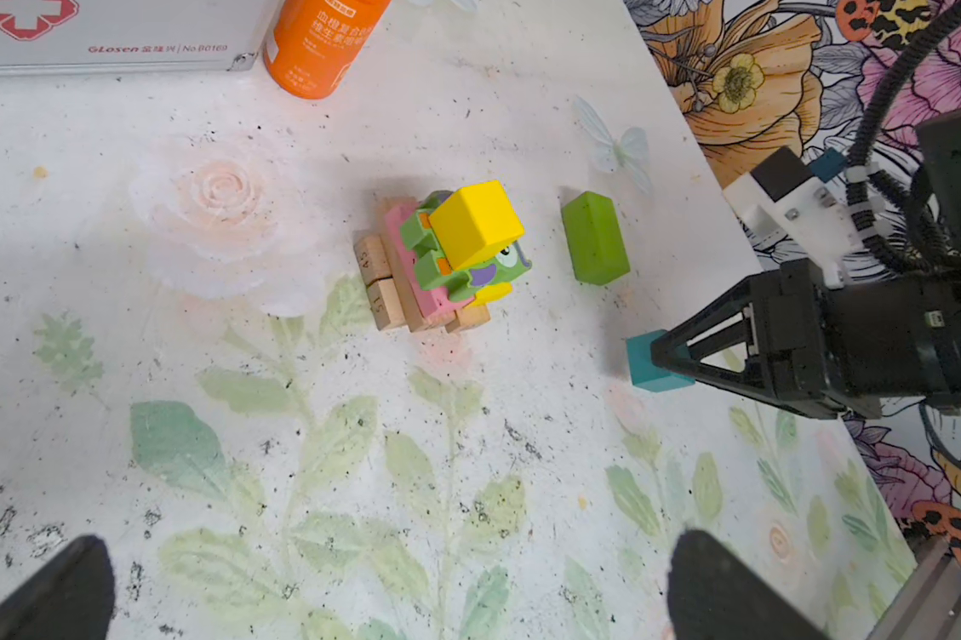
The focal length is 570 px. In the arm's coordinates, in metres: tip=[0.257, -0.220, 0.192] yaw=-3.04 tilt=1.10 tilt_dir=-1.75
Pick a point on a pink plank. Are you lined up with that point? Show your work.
Pink plank: at (408, 257)
Going straight down, the gripper lands at: (163, 610)
Error right in the picture ≈ 0.090 m
Error up in the picture ≈ 0.157 m
Picture right, in the arm's axes = (cos(yaw), sin(yaw)) = (cos(-3.04), sin(-3.04)) = (-0.995, -0.101)
Picture up, in the arm's axes = (-sin(yaw), cos(yaw)) = (0.101, -0.995)
Move = error right × picture right + error up × picture up = 0.090 × (-0.995, -0.101) + 0.157 × (0.101, -0.995) = (-0.074, -0.165) m
Target = tip + move = (0.257, -0.220) + (-0.074, -0.165) = (0.183, -0.385) m
Length of the move = √((-0.074)² + (-0.165)²) = 0.181 m
Lined up (within 0.02 m)? 0.181 ≥ 0.02, so no
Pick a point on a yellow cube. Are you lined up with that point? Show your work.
Yellow cube: at (476, 224)
Going straight down, the gripper lands at: (163, 610)
Error right in the picture ≈ 0.097 m
Error up in the picture ≈ 0.148 m
Picture right, in the arm's axes = (cos(yaw), sin(yaw)) = (cos(-3.04), sin(-3.04)) = (-0.995, -0.101)
Picture up, in the arm's axes = (-sin(yaw), cos(yaw)) = (0.101, -0.995)
Move = error right × picture right + error up × picture up = 0.097 × (-0.995, -0.101) + 0.148 × (0.101, -0.995) = (-0.082, -0.157) m
Target = tip + move = (0.257, -0.220) + (-0.082, -0.157) = (0.175, -0.377) m
Length of the move = √((-0.082)² + (-0.157)²) = 0.177 m
Lined up (within 0.02 m)? 0.177 ≥ 0.02, so no
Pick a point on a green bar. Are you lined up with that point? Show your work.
Green bar: at (595, 239)
Going straight down, the gripper lands at: (163, 610)
Error right in the picture ≈ 0.262 m
Error up in the picture ≈ 0.227 m
Picture right, in the arm's axes = (cos(yaw), sin(yaw)) = (cos(-3.04), sin(-3.04)) = (-0.995, -0.101)
Picture up, in the arm's axes = (-sin(yaw), cos(yaw)) = (0.101, -0.995)
Move = error right × picture right + error up × picture up = 0.262 × (-0.995, -0.101) + 0.227 × (0.101, -0.995) = (-0.238, -0.252) m
Target = tip + move = (0.257, -0.220) + (-0.238, -0.252) = (0.019, -0.472) m
Length of the move = √((-0.238)² + (-0.252)²) = 0.347 m
Lined up (within 0.02 m)? 0.347 ≥ 0.02, so no
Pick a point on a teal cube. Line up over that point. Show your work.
Teal cube: at (645, 361)
Going straight down, the gripper lands at: (163, 610)
Error right in the picture ≈ 0.281 m
Error up in the picture ≈ 0.137 m
Picture right, in the arm's axes = (cos(yaw), sin(yaw)) = (cos(-3.04), sin(-3.04)) = (-0.995, -0.101)
Picture up, in the arm's axes = (-sin(yaw), cos(yaw)) = (0.101, -0.995)
Move = error right × picture right + error up × picture up = 0.281 × (-0.995, -0.101) + 0.137 × (0.101, -0.995) = (-0.266, -0.165) m
Target = tip + move = (0.257, -0.220) + (-0.266, -0.165) = (-0.009, -0.385) m
Length of the move = √((-0.266)² + (-0.165)²) = 0.313 m
Lined up to begin with (within 0.02 m)? 0.313 ≥ 0.02, so no
